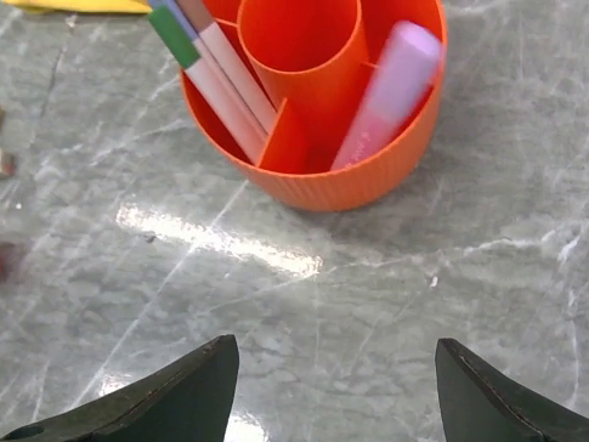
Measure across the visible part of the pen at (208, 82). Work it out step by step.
Actual size ≈ 1.6 cm
Edge pixels: (198, 90), (221, 73)
Size in pixels = √((221 − 198)² + (90 − 73)²) = 29 px
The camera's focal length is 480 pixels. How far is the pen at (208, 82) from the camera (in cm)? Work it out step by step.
Distance = focal length × actual size ÷ size in pixels = 480 × 1.6 ÷ 29 = 26.5 cm
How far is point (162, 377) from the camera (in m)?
0.11
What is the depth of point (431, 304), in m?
0.33
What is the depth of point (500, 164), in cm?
33.4
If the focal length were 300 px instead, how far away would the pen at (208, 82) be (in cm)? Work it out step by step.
Distance = focal length × actual size ÷ size in pixels = 300 × 1.6 ÷ 29 = 16.6 cm
